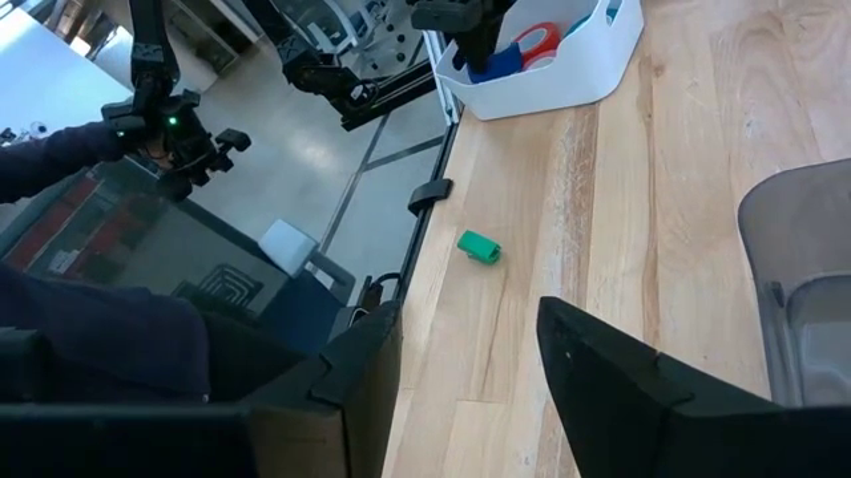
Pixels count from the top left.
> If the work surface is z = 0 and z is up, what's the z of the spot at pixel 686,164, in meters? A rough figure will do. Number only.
0.00
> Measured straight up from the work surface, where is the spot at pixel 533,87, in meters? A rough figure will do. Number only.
0.03
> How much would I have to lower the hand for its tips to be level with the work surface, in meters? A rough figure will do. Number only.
0.19
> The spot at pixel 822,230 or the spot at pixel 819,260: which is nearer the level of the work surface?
spot at pixel 819,260
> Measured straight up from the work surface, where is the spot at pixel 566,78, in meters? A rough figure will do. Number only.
0.04
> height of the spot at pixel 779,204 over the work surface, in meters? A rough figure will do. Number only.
0.07
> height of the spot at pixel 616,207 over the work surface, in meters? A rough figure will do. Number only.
0.00
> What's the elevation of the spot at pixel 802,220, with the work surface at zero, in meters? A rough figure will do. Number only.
0.06
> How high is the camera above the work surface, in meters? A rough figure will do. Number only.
0.28
